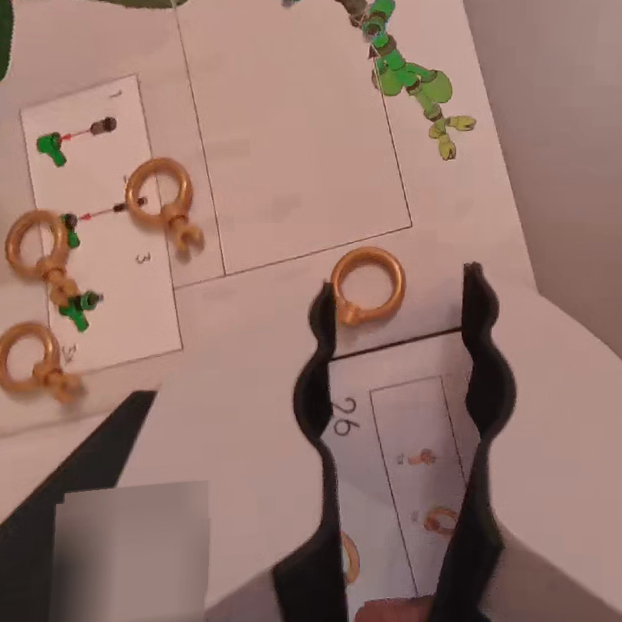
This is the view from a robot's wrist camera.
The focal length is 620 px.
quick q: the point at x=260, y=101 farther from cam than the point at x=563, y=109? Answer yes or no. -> Yes
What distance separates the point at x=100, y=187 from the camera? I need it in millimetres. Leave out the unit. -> 190
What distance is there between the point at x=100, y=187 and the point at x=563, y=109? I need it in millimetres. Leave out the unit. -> 129
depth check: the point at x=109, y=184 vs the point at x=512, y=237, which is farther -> point at x=109, y=184
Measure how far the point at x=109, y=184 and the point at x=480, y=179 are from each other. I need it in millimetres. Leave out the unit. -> 104
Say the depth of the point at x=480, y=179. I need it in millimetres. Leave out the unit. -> 157
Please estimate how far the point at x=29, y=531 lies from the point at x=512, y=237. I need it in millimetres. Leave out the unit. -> 122
